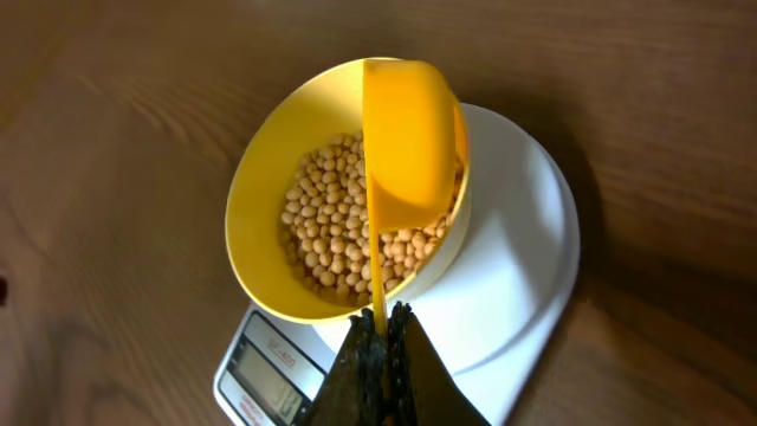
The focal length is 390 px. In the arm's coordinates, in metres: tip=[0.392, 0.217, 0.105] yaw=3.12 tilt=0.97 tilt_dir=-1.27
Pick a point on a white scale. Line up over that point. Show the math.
White scale: pixel (490, 308)
Going straight down, the gripper lands at: (455, 374)
Gap right in the image ≈ 0.018 m
Gap up in the image ≈ 0.024 m
Image right, in the arm's axes = (cos(yaw), sin(yaw)) = (cos(3.12), sin(3.12)) = (-1.000, 0.022)
Image up, in the arm's axes = (-sin(yaw), cos(yaw)) = (-0.022, -1.000)
Move = gap right × image right + gap up × image up = 0.018 × (-1.000, 0.022) + 0.024 × (-0.022, -1.000) = (-0.019, -0.024) m
Target = tip + move = (0.392, 0.217) + (-0.019, -0.024) = (0.373, 0.193) m
Length of the move = √((-0.019)² + (-0.024)²) = 0.031 m
Lined up before moving (within 0.02 m)? 0.031 ≥ 0.02, so no
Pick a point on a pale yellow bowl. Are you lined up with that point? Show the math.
Pale yellow bowl: pixel (319, 113)
Going straight down, the gripper lands at: (455, 374)
Gap right in the image ≈ -0.048 m
Gap up in the image ≈ 0.120 m
Image right, in the arm's axes = (cos(yaw), sin(yaw)) = (cos(3.12), sin(3.12)) = (-1.000, 0.022)
Image up, in the arm's axes = (-sin(yaw), cos(yaw)) = (-0.022, -1.000)
Move = gap right × image right + gap up × image up = -0.048 × (-1.000, 0.022) + 0.120 × (-0.022, -1.000) = (0.045, -0.121) m
Target = tip + move = (0.392, 0.217) + (0.045, -0.121) = (0.437, 0.096) m
Length of the move = √(0.045² + (-0.121)²) = 0.129 m
Lined up (within 0.02 m)? 0.129 ≥ 0.02, so no
